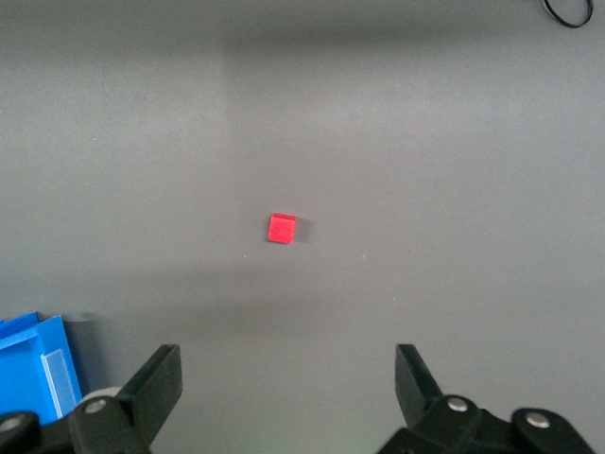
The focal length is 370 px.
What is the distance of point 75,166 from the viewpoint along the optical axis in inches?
22.38

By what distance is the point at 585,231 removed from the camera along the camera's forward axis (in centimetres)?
56.5

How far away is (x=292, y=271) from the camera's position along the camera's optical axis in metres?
0.591

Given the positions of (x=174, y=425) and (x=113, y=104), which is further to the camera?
(x=174, y=425)

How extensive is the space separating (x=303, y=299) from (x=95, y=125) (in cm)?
42.2

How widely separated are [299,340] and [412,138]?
0.370 meters

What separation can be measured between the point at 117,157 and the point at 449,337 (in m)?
0.606

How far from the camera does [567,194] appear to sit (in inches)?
21.87

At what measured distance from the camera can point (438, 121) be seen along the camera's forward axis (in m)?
0.540

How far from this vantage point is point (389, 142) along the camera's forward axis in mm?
548

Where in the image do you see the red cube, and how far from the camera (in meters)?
(281, 229), 0.559 meters

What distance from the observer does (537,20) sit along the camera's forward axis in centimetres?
51.1

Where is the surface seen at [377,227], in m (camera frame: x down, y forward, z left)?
(-0.002, 0.573, -0.114)

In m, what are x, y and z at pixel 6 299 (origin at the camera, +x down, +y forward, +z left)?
(0.120, 0.614, 0.507)

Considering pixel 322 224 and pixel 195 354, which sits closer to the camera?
pixel 322 224

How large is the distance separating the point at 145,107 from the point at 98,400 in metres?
0.532

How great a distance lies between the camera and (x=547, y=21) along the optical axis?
51.1 centimetres

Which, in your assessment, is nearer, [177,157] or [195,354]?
[177,157]
